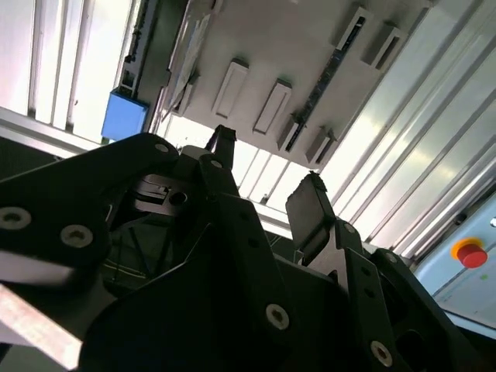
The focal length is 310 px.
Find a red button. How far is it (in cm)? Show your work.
Pixel: (470, 255)
Endpoints: (463, 264), (480, 247)
Span in the image = sqrt((480 - 463)**2 + (264 - 247)**2) = 24 px
Physical span ~ 2.8 cm
Depth = focal length * physical span / span in the image = 310 * 2.8 / 24 = 36.2 cm
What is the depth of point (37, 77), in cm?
31.1
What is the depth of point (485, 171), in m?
0.361
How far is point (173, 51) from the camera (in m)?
0.152
